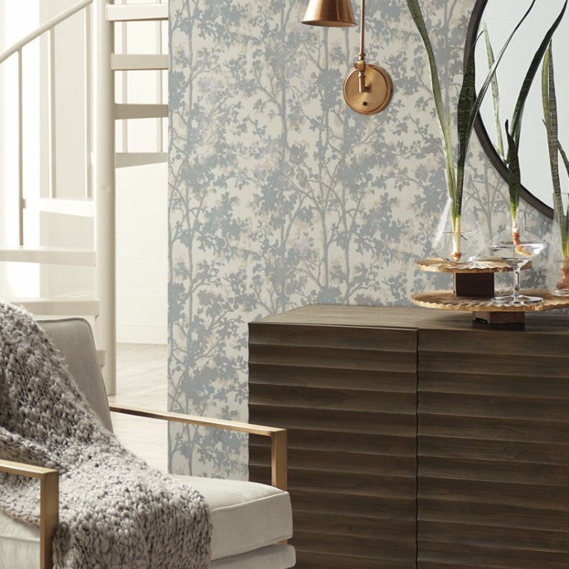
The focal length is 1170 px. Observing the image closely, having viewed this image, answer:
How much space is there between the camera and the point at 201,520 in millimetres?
2330

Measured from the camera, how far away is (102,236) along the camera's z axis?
18.3 feet

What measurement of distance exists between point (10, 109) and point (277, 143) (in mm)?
3639

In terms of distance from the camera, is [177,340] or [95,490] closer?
[95,490]

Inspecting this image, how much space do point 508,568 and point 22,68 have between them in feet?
15.2

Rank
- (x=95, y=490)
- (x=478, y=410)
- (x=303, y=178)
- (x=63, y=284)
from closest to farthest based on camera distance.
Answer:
(x=95, y=490), (x=478, y=410), (x=303, y=178), (x=63, y=284)

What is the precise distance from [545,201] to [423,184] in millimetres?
350

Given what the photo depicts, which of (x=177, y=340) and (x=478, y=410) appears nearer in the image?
(x=478, y=410)

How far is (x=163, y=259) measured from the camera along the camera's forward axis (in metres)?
7.48

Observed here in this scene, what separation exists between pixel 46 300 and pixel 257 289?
2316mm

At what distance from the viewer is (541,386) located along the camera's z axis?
283 cm

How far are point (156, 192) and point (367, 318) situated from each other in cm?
444

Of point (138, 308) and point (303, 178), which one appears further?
point (138, 308)

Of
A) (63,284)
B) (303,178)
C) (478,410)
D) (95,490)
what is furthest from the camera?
(63,284)

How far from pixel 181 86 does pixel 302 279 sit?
2.31ft

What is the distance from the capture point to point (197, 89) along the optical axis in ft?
11.8

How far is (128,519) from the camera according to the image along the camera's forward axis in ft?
7.31

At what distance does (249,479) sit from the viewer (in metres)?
3.18

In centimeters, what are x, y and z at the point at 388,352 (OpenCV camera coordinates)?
(26, 17, 294)

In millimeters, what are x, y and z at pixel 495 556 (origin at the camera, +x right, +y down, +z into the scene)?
(519, 668, 2876)

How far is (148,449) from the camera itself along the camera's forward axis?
492 cm

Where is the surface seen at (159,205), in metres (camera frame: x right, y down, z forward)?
(-0.78, -0.50, 7.38)

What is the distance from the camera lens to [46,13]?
6.84 meters
